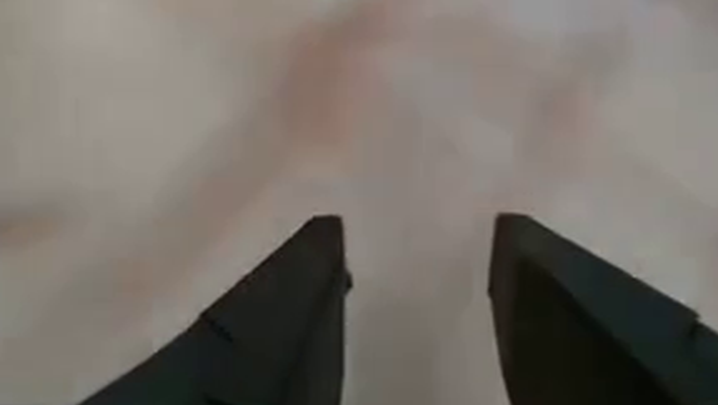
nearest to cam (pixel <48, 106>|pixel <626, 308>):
pixel <626, 308>
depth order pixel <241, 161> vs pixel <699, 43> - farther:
pixel <699, 43>
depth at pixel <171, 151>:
152 mm
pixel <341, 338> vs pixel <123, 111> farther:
pixel <123, 111>
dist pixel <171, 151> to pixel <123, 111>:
12 mm
